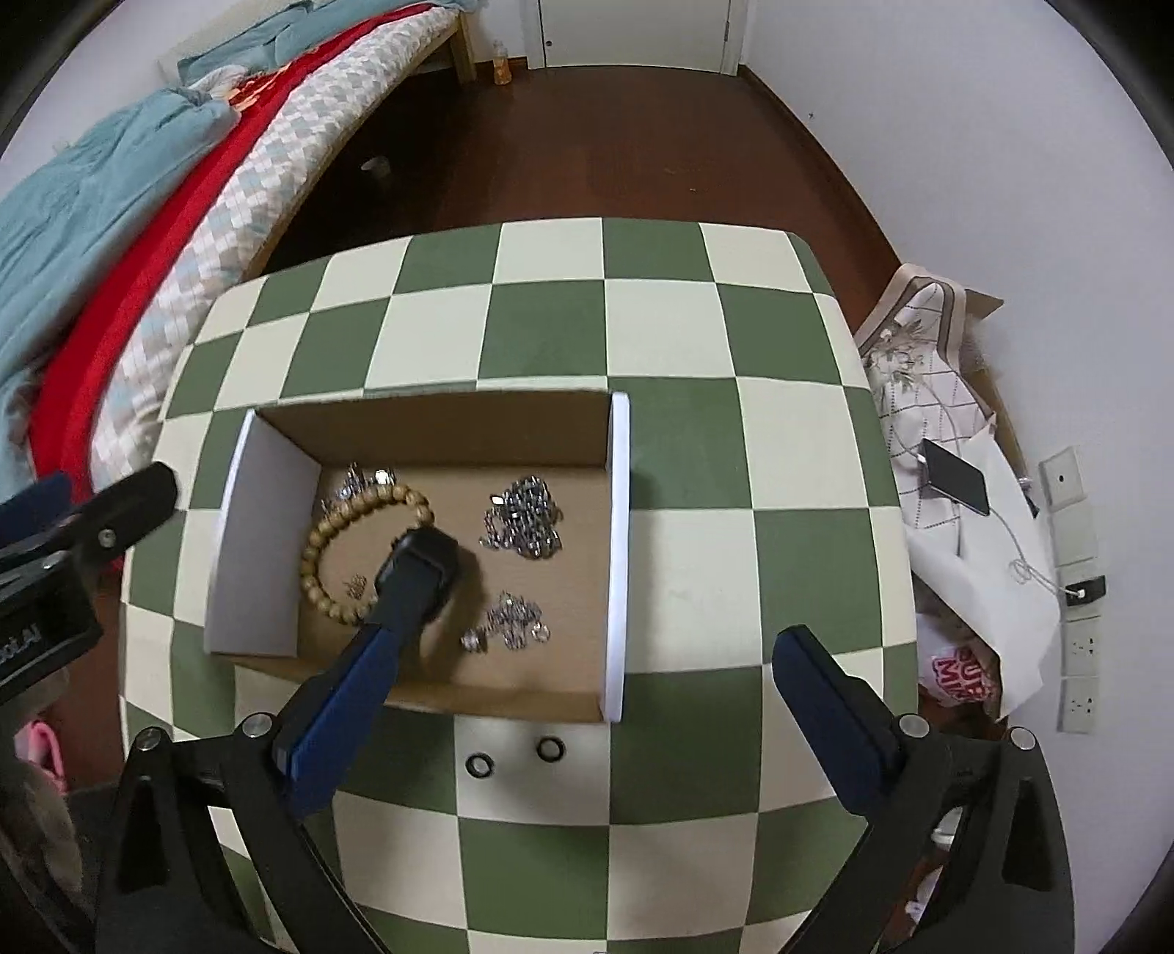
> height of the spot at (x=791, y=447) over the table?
0.000 meters
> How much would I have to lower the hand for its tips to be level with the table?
0.086 meters
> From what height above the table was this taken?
0.220 meters
